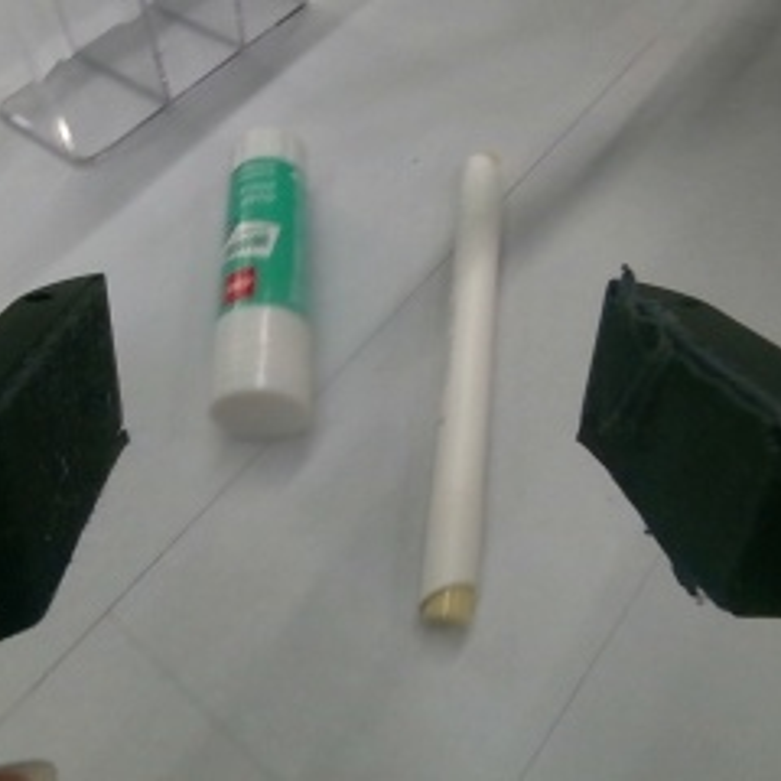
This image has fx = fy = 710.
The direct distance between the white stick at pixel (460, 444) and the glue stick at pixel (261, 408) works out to 49 mm.
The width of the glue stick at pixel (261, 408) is 23 mm.
